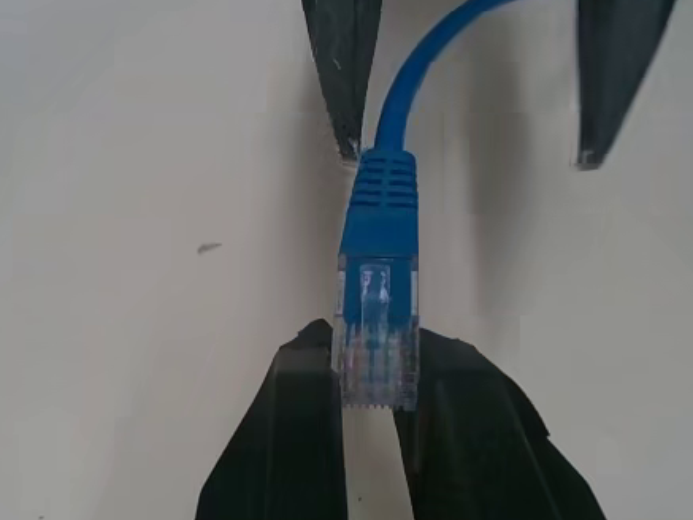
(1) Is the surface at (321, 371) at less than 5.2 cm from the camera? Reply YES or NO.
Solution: NO
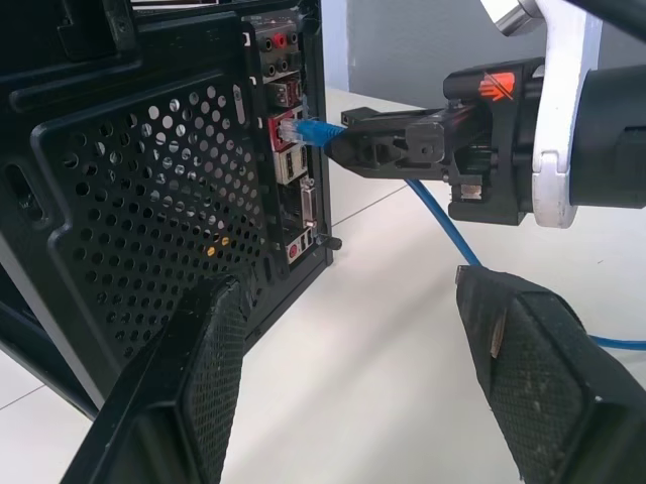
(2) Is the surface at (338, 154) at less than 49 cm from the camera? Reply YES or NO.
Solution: YES
